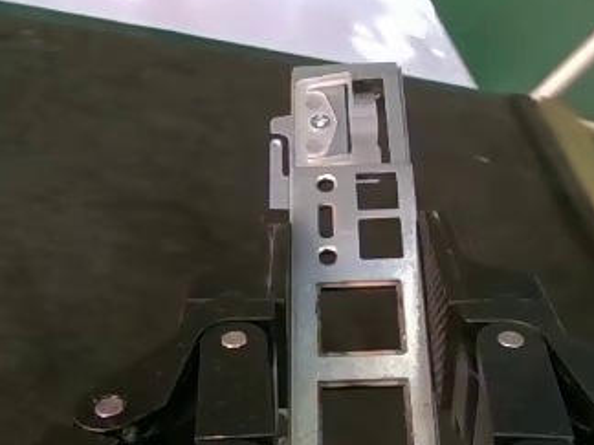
### Assess if the surface at (450, 105) is at a larger distance from the camera than the surface at (112, 180).
Yes

### How far off is the surface at (44, 119) from whoever took this picture in cm?
About 28.5 cm

### Any idea how far the surface at (450, 105) is from the surface at (312, 52) in cm?
About 20.3 cm

### Estimate the camera's range to the surface at (11, 46). Answer in cm.
About 29.5 cm

### Please report the distance between the lens and the surface at (46, 46). Answer in cm.
About 30.4 cm

### What's the camera's distance to the surface at (435, 65) in cm?
About 71.6 cm

### Depth to the surface at (312, 52), please. Answer in cm.
About 62.7 cm

